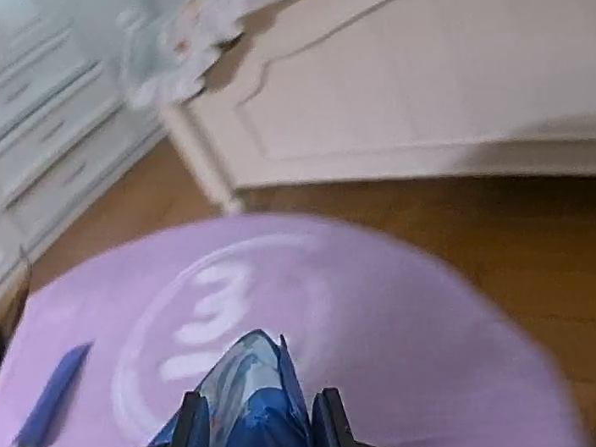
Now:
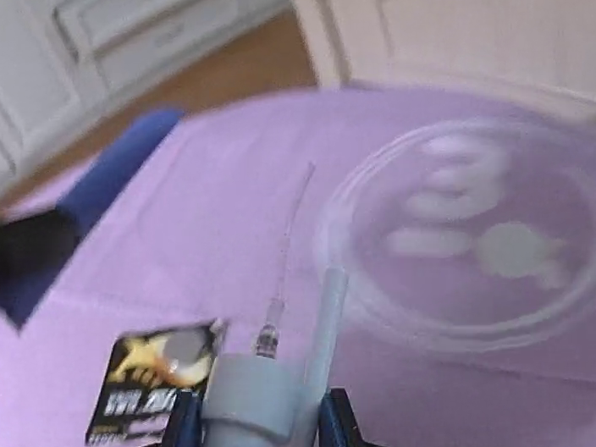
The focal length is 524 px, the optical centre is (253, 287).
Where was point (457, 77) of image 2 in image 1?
[327, 158]
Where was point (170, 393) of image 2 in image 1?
out of view
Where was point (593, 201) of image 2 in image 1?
[321, 293]
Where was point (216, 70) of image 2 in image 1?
[122, 199]
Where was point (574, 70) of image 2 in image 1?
[428, 121]
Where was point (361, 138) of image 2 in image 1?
[153, 282]
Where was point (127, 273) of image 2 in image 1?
out of view
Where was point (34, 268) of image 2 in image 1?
moved
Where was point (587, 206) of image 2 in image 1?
[315, 299]
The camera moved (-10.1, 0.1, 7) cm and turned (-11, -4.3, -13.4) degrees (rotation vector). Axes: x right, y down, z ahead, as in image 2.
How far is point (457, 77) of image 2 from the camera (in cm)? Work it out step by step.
In image 1: (327, 158)
Lens distortion: too large to triangulate
Depth ~ 102.6 cm
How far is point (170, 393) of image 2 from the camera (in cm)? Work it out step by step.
In image 1: out of view, so can't triangulate
Depth ~ 22.8 cm
